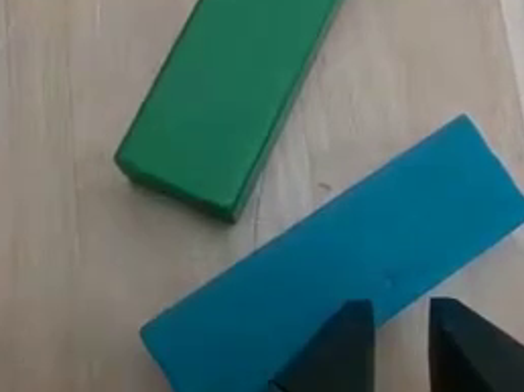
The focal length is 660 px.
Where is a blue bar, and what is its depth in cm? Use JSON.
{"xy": [439, 206], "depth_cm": 12.2}
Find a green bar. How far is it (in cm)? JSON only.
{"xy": [200, 139], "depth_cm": 12.0}
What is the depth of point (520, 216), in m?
0.12
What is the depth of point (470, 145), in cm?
12.5
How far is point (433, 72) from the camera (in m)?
0.14
